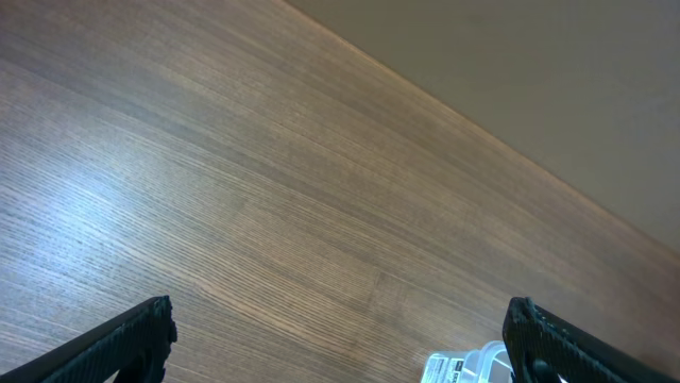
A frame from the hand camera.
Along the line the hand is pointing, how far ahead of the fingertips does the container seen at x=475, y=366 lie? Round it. 0.12 meters.
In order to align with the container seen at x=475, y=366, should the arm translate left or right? Right.
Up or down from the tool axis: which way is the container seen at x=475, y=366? Down.
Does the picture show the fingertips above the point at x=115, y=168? No.
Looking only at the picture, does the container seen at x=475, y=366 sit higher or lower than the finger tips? Lower.
